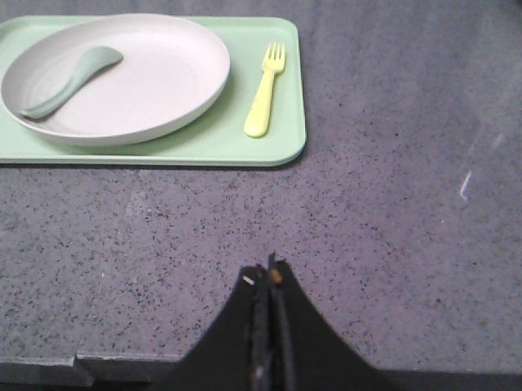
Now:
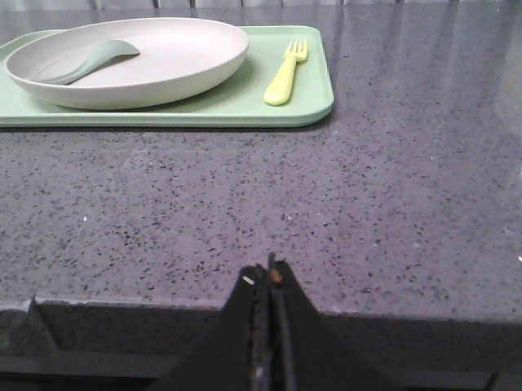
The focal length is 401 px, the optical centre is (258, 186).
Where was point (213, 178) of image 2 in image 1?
[203, 228]
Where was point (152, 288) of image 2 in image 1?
[163, 346]
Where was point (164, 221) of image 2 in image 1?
[166, 277]
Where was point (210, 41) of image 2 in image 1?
[192, 44]
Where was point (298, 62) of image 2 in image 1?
[275, 75]
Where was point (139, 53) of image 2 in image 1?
[122, 55]
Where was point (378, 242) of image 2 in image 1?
[331, 298]
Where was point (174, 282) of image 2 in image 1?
[179, 339]
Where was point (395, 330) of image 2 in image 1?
hidden
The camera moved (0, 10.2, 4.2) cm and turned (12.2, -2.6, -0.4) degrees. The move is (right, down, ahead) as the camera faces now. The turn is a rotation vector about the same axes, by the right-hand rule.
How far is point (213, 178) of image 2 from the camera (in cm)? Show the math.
In image 1: (203, 228)
Lens distortion: small
Without the rotation = (203, 228) rotated by (-12.2, 2.6, 0.4) degrees = (219, 317)
Parallax in y = 317 − 178 = 139 px
Pixels from centre = 317 − 186 = 131 px
Depth = (focal length × move down − pixels from centre × move ahead) / parallax = (401 × 10.2 − 131 × 4.2) / 139 = (4090.2 − 550.2) / 139 = 3540 / 139 = 25.5 cm
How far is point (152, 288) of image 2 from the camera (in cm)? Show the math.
In image 1: (163, 346)
Lens distortion: small
Without the rotation = (163, 346) rotated by (-12.2, 2.6, 0.4) degrees = (170, 453)
Parallax in y = 453 − 288 = 165 px
Pixels from centre = 453 − 186 = 267 px
Depth = (focal length × move down − pixels from centre × move ahead) / parallax = (401 × 10.2 − 267 × 4.2) / 165 = (4090.2 − 1121.4) / 165 = 2968.8 / 165 = 18.0 cm
